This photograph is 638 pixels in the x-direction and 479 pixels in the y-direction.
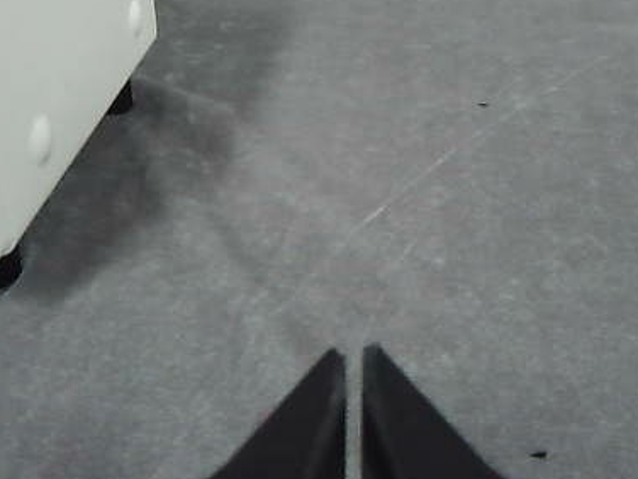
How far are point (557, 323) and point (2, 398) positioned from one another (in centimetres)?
20.1

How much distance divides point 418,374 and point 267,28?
1.042 ft

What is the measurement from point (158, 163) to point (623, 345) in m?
0.228

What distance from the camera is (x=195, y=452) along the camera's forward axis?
0.815 ft

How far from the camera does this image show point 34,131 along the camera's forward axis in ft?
0.930

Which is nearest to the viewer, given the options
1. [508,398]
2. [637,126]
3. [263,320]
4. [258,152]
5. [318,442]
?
[318,442]

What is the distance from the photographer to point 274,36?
507 millimetres

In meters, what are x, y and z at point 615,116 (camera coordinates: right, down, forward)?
(0.170, -0.071, 0.432)

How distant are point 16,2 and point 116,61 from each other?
0.104 meters

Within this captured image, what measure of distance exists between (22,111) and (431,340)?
16.9 cm

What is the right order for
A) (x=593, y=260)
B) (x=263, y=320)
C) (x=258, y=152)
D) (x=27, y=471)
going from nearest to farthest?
(x=27, y=471), (x=263, y=320), (x=593, y=260), (x=258, y=152)

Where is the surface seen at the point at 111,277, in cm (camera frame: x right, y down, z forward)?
(-8.3, 1.5, 31.2)

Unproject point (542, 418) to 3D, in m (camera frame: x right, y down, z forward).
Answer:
(0.075, 0.060, 0.261)

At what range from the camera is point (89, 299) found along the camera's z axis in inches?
11.88

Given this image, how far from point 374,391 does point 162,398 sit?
17.5 centimetres

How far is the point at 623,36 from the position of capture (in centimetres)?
52.5

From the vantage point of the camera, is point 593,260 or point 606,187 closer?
point 593,260

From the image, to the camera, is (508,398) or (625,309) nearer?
(508,398)

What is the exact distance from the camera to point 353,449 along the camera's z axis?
25.0 centimetres

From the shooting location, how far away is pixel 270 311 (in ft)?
0.982

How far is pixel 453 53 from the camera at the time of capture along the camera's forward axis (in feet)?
1.617

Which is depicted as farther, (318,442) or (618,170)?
(618,170)

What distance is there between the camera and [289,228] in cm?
34.1
